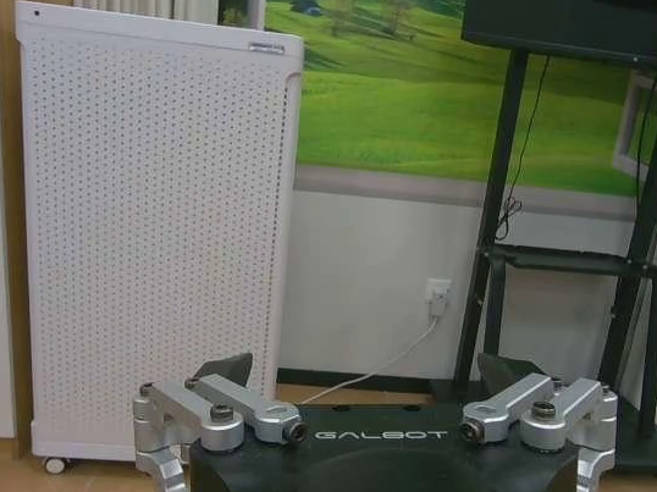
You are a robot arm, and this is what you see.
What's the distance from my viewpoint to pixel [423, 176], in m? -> Around 1.551 meters
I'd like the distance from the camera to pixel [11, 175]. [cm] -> Around 106.2 centimeters
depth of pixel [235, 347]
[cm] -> Around 110.7 centimeters
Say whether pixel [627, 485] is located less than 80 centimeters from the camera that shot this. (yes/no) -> No
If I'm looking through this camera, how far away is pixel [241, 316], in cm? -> Around 109.1 centimeters
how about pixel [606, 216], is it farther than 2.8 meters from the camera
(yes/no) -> No
